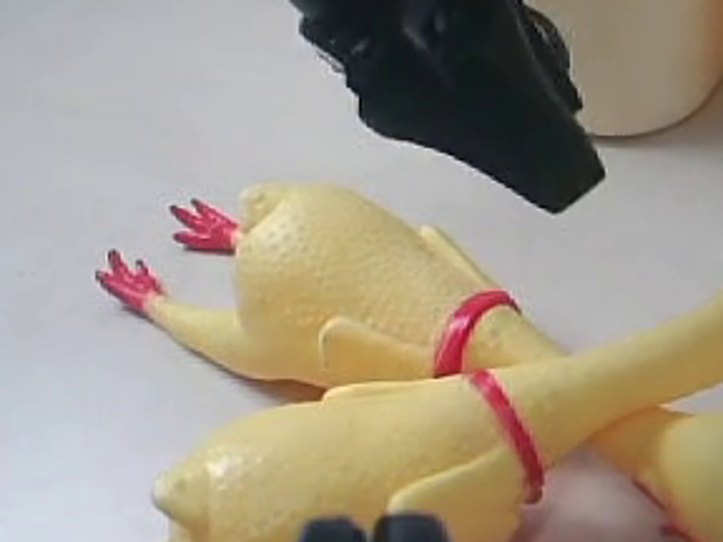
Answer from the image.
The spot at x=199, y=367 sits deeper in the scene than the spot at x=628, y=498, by 11.2 cm.
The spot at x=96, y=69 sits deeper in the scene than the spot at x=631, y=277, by 27.8 cm.
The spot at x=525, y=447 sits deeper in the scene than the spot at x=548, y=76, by 5.7 cm.
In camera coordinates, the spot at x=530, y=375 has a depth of 42.1 cm.
